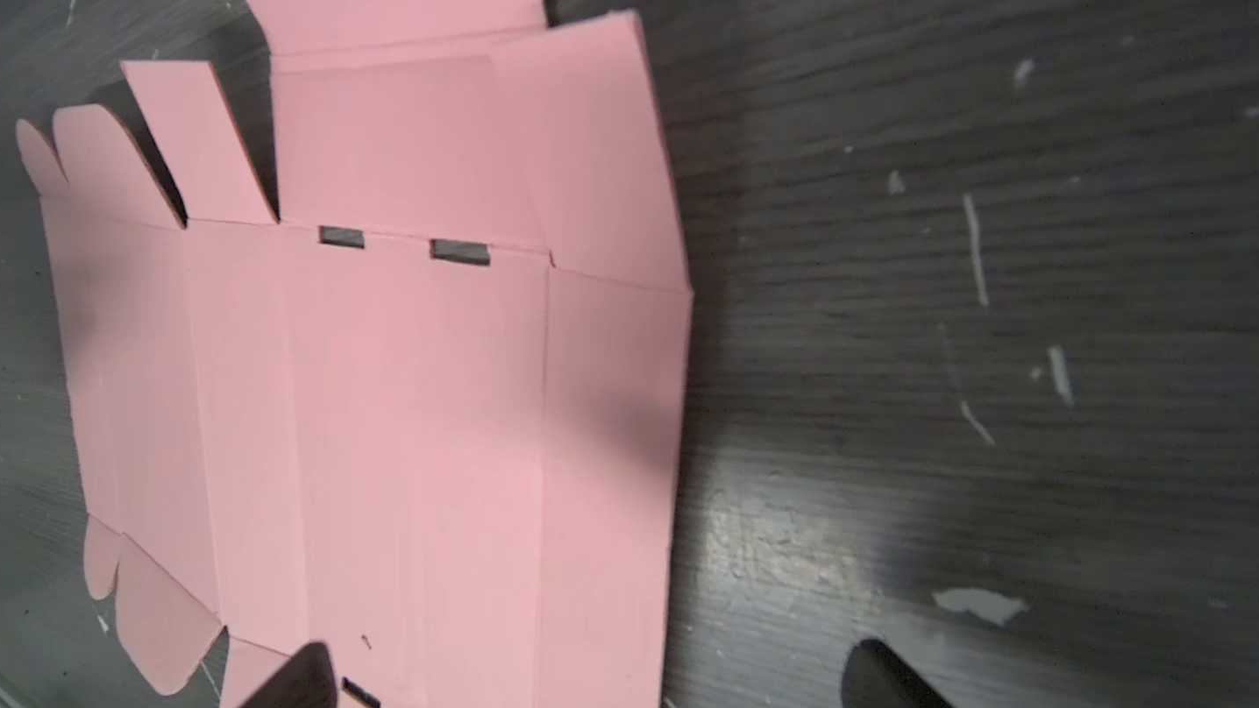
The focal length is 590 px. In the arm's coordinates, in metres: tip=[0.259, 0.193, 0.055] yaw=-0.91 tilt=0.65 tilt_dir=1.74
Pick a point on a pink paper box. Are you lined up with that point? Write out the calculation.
Pink paper box: pixel (378, 429)
Spot straight below the gripper: (692, 552)
Error right in the image ~ -0.091 m
Error up in the image ~ 0.013 m
Image right, in the arm's axes = (cos(yaw), sin(yaw)) = (cos(-0.91), sin(-0.91)) = (0.614, -0.790)
Image up, in the arm's axes = (-sin(yaw), cos(yaw)) = (0.790, 0.614)
Move = error right * image right + error up * image up = -0.091 * (0.614, -0.790) + 0.013 * (0.790, 0.614) = (-0.046, 0.080) m
New position = tip + move = (0.259, 0.193) + (-0.046, 0.080) = (0.213, 0.273) m
Length of the move = sqrt((-0.046)**2 + 0.080**2) = 0.092 m
Lined up (within 0.02 m)? 0.092 >= 0.02, so no
